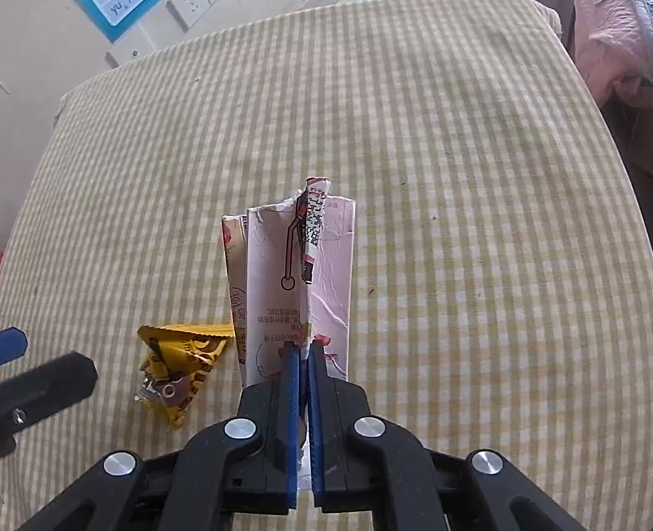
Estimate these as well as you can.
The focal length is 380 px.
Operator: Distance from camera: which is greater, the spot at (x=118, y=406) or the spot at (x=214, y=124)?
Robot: Checking the spot at (x=118, y=406) against the spot at (x=214, y=124), the farther from the camera turns out to be the spot at (x=214, y=124).
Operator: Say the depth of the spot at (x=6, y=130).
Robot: The spot at (x=6, y=130) appears at a camera distance of 41.8 centimetres.
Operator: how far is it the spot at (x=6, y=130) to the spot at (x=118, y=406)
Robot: The segment joining the spot at (x=6, y=130) and the spot at (x=118, y=406) has a length of 53.4 centimetres.
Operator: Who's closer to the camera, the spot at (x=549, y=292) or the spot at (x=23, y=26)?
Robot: Between the spot at (x=23, y=26) and the spot at (x=549, y=292), the nearer to the camera turns out to be the spot at (x=549, y=292).
